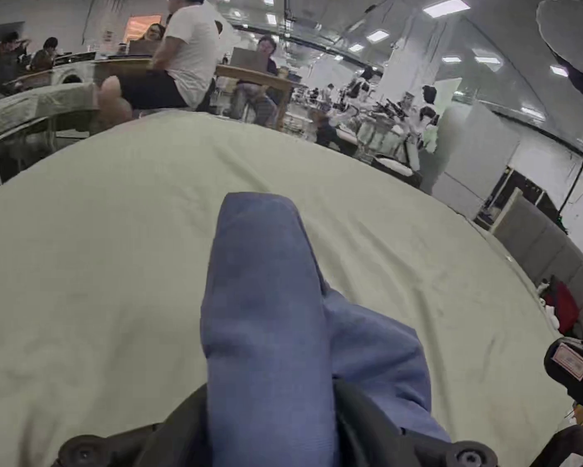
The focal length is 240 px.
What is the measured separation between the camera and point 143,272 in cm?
20.1

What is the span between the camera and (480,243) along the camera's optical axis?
835mm

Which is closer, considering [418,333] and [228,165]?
[418,333]

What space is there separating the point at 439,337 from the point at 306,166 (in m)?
0.537

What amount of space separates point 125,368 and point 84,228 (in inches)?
7.59

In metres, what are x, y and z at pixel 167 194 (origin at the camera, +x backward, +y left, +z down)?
(-0.327, 0.186, -0.064)

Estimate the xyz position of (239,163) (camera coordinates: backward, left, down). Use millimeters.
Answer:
(-517, 116, -162)

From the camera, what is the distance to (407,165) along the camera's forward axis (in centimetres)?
301.0

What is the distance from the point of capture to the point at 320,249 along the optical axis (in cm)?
33.3

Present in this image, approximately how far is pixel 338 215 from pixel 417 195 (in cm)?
72.8

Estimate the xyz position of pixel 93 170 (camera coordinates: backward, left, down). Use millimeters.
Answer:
(-323, 355, -128)

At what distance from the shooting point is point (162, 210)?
291mm

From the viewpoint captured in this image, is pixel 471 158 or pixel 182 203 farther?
pixel 471 158

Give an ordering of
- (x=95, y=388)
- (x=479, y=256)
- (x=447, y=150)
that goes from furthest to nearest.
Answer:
(x=447, y=150) > (x=479, y=256) > (x=95, y=388)

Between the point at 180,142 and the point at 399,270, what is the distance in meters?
0.574

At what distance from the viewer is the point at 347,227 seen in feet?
1.371

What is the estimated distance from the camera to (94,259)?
0.616 ft

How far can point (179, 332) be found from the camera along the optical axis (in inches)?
6.53

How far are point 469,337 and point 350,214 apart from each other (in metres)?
0.322

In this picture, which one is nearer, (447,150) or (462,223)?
(462,223)

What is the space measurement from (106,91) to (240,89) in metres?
1.609

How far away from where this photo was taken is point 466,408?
0.175m

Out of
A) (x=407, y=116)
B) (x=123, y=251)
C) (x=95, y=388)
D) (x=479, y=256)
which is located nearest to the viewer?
(x=95, y=388)
